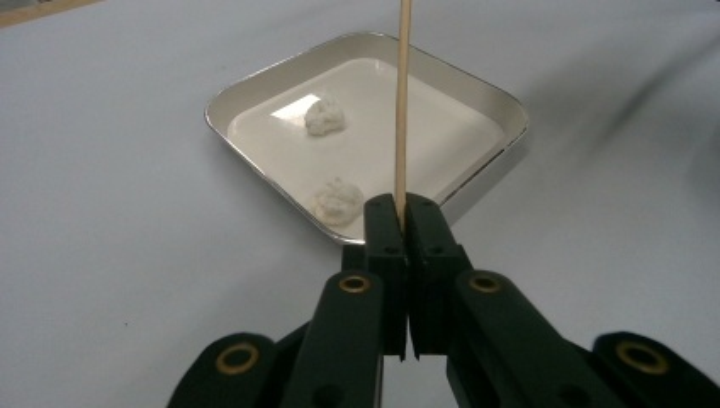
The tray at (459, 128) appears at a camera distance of 230 millimeters.
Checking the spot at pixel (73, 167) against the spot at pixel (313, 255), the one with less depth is the spot at pixel (313, 255).
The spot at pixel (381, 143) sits 220 millimeters from the camera.
